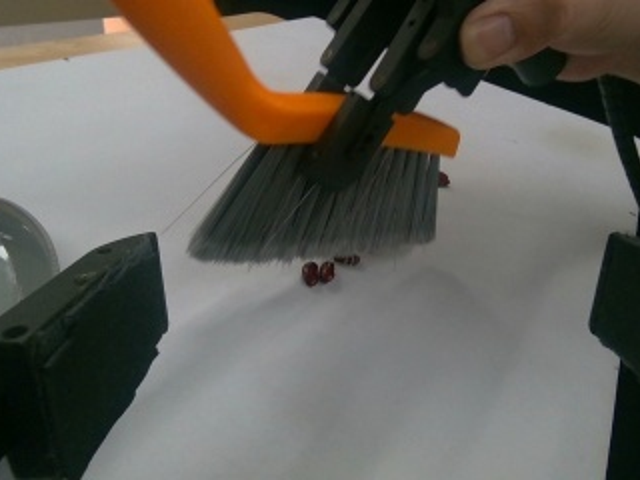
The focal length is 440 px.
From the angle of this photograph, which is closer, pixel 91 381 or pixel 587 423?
pixel 91 381

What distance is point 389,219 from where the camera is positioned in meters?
0.21

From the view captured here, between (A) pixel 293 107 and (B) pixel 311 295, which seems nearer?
(A) pixel 293 107

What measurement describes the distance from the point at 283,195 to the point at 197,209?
0.362 feet

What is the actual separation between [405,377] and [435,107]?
35.8cm

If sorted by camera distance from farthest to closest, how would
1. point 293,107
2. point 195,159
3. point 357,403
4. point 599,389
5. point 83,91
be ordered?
point 83,91 → point 195,159 → point 599,389 → point 357,403 → point 293,107

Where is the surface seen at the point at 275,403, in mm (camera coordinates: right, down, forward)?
(-19, 68, 183)

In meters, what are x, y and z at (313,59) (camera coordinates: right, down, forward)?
(-0.008, -0.222, 0.532)

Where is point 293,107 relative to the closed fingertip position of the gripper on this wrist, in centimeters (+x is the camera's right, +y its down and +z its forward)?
(-2.3, -5.8, 5.3)

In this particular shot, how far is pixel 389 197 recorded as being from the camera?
21.0cm

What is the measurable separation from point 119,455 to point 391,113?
0.16 m

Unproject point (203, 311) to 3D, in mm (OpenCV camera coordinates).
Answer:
(-57, 35, 214)

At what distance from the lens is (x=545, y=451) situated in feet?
0.60

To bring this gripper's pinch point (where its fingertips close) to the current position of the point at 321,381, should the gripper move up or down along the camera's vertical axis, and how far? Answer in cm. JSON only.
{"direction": "down", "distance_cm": 5.6}

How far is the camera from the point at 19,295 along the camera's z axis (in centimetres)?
20.1

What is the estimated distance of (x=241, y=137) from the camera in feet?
1.16

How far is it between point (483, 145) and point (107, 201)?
0.34m

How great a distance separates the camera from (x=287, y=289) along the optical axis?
23.3cm

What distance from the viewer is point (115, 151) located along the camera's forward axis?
30.8cm

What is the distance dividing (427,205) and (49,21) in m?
1.63

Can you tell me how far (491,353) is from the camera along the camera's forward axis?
22.1 cm

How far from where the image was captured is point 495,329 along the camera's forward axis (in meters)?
0.23

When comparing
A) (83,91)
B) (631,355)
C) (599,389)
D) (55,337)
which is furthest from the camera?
(83,91)

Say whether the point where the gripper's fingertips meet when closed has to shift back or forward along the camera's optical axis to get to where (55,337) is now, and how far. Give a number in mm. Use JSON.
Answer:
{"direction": "back", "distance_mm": 53}

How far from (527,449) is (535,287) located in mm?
114

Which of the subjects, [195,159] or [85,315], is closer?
[85,315]

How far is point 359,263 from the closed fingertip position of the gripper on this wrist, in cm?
14.7
